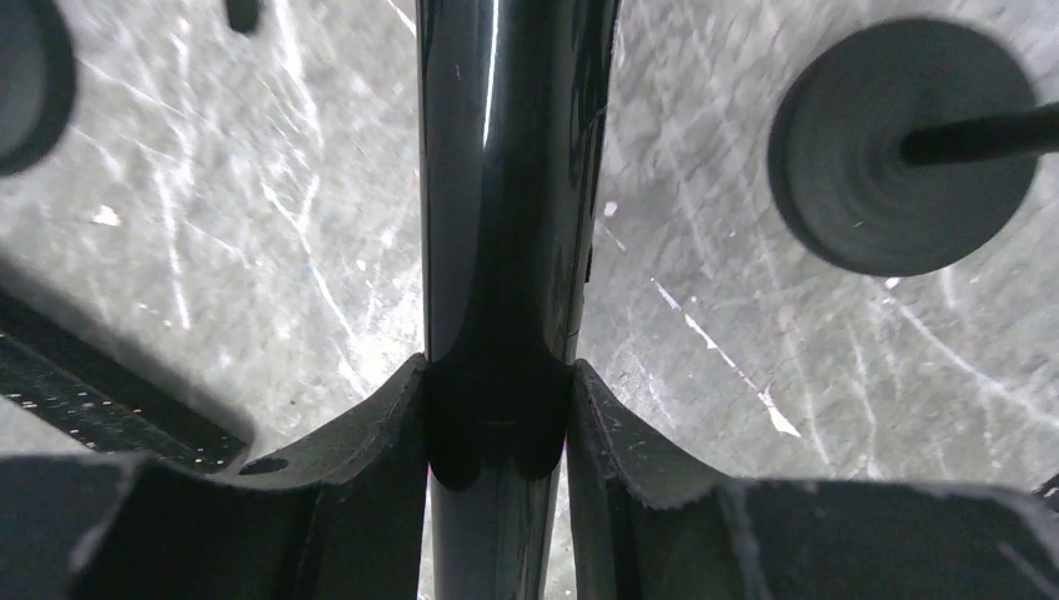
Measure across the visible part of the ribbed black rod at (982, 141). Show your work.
Real size ~ 1.5 cm
Edge pixels: (978, 119), (986, 159)
Apparent size = sqrt((986 - 978)**2 + (159 - 119)**2) = 41 px
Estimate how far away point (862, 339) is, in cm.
26.6
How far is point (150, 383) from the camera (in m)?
0.28
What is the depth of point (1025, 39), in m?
0.24
